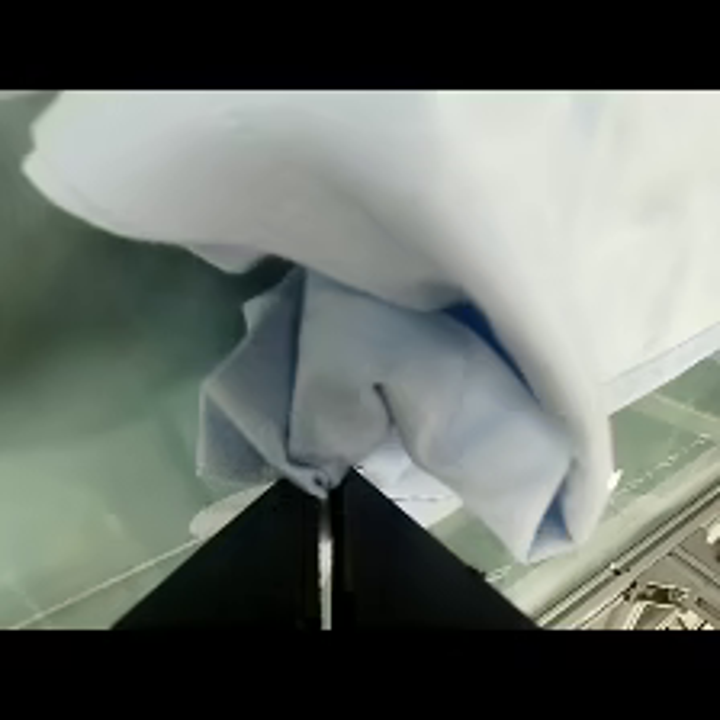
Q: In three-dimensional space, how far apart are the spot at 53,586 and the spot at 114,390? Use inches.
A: 2.1
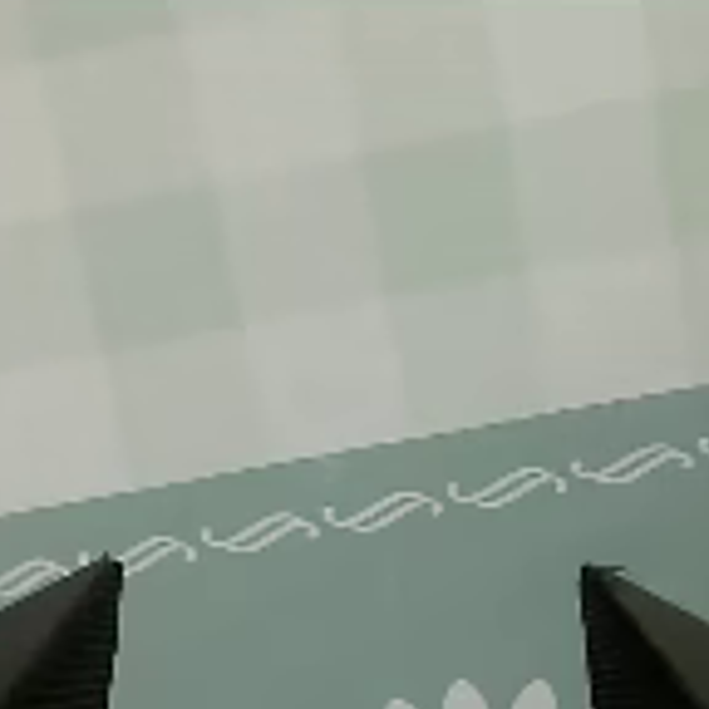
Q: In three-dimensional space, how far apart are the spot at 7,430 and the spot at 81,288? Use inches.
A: 1.7
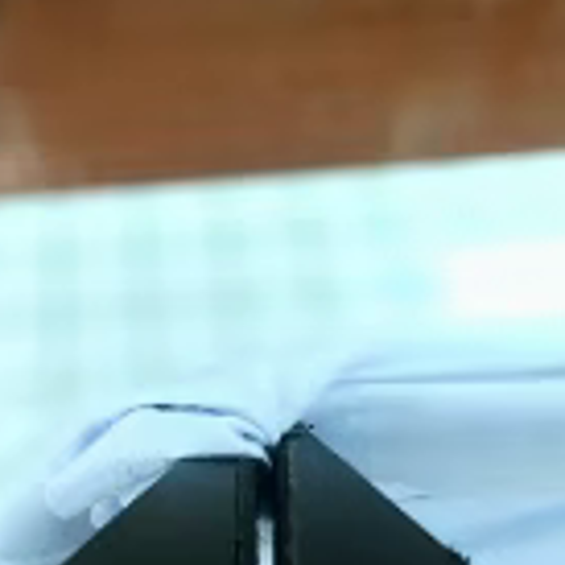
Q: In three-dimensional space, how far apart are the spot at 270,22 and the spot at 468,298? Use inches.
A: 19.0
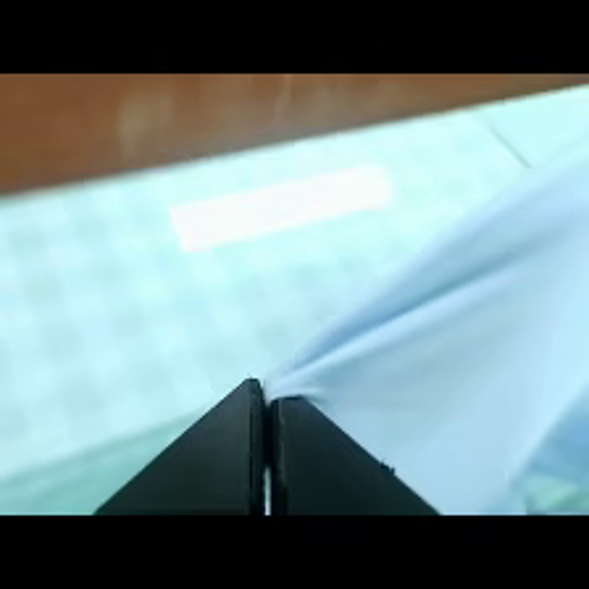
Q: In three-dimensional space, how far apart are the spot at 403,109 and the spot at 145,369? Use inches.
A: 24.8
